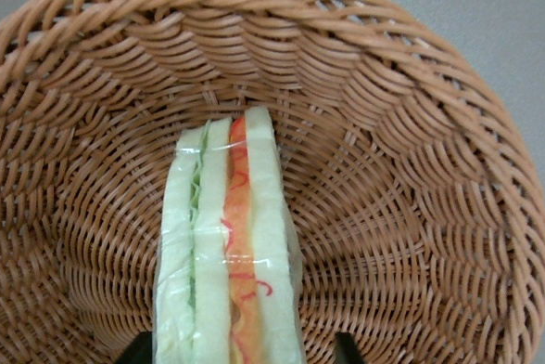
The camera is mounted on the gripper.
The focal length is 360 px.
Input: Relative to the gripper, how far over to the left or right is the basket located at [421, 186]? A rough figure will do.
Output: For the basket located at [421, 186]: 8 cm right.
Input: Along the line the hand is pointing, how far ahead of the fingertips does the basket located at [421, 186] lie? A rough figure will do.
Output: Roughly 2 cm.
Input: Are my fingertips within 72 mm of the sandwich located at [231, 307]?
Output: yes
